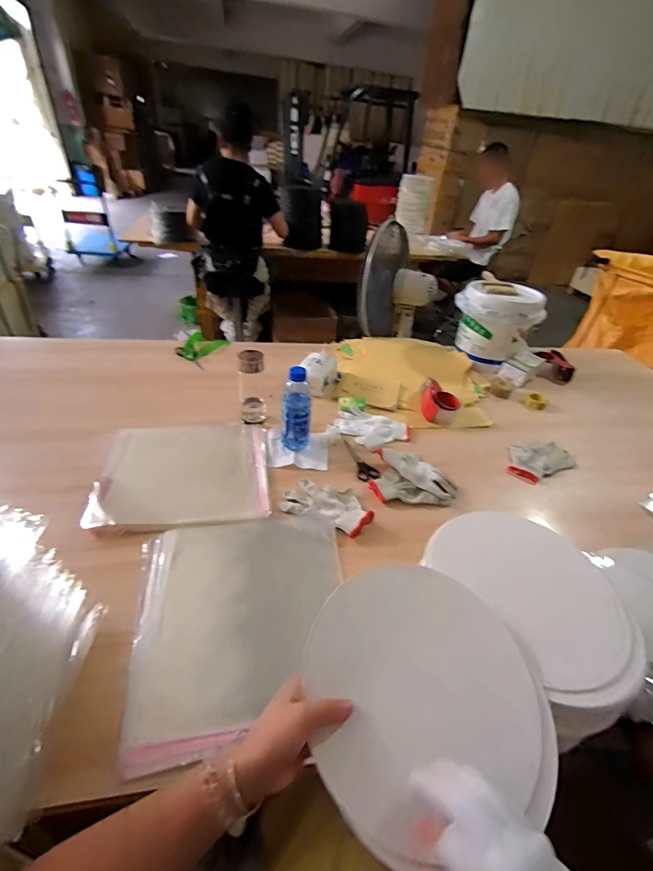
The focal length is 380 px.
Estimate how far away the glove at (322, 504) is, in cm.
77.6
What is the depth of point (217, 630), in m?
0.601
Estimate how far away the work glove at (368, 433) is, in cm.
99.0
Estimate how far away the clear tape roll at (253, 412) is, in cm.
99.0
